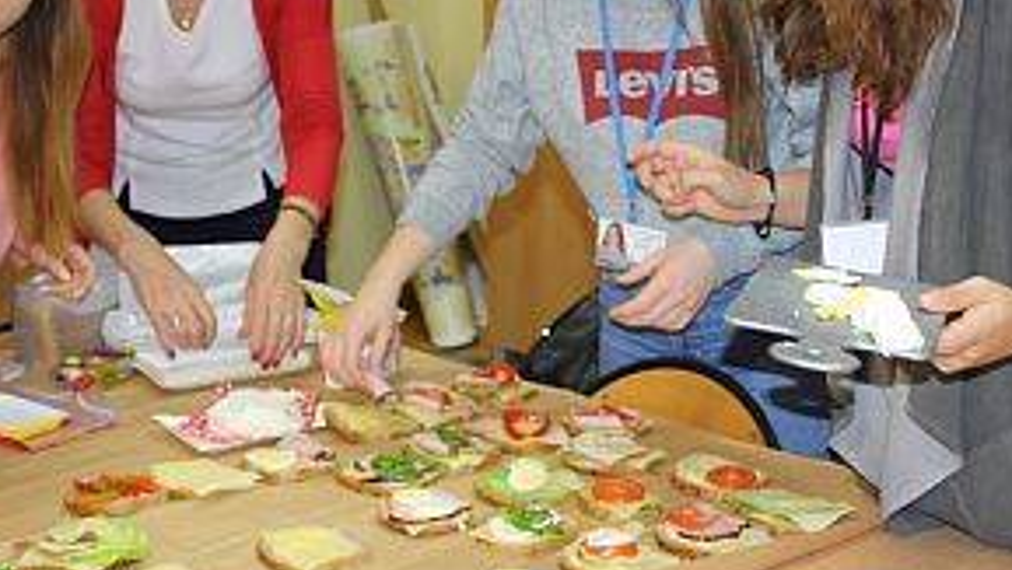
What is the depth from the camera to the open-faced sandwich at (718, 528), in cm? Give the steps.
Edge pixels: (657, 540), (764, 528)
Actual size across the view ≈ 10.8 cm
Size in the image = √((764 − 657)² + (540 − 528)²) = 108 px
Focal length ≈ 1640 px
Distance = focal length × actual size ÷ size in the image = 1640 × 10.8 ÷ 108 = 164.0 cm
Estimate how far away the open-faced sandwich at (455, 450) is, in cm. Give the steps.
Edge pixels: (421, 430), (480, 467)
Actual size across the view ≈ 8.2 cm
Size in the image = √((480 − 421)² + (467 − 430)²) = 70 px
Distance = focal length × actual size ÷ size in the image = 1640 × 8.2 ÷ 70 = 192.1 cm
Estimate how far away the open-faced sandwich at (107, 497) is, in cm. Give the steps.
Edge pixels: (64, 497), (163, 490)
Actual size across the view ≈ 10.8 cm
Size in the image = √((163 − 64)² + (497 − 490)²) = 99 px
Distance = focal length × actual size ÷ size in the image = 1640 × 10.8 ÷ 99 = 178.9 cm
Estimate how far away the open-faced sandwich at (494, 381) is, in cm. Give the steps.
Edge pixels: (454, 390), (525, 381)
Actual size across the view ≈ 9.5 cm
Size in the image = √((525 − 454)² + (390 − 381)²) = 72 px
Distance = focal length × actual size ÷ size in the image = 1640 × 9.5 ÷ 72 = 216.4 cm
